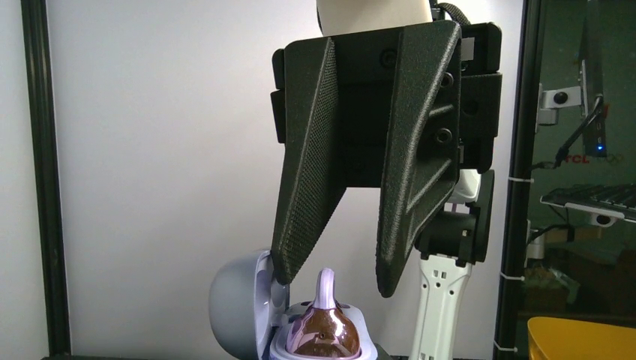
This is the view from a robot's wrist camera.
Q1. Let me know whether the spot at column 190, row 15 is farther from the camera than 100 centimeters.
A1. no

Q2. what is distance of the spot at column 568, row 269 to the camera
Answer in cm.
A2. Its depth is about 256.4 centimeters.

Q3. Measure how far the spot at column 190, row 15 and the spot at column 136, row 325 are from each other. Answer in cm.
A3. It's about 70.8 centimeters.

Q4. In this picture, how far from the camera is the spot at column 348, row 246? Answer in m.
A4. The depth is 0.713 meters.

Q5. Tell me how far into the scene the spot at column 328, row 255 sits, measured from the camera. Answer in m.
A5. About 0.717 meters.

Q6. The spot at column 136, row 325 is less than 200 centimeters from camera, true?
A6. yes

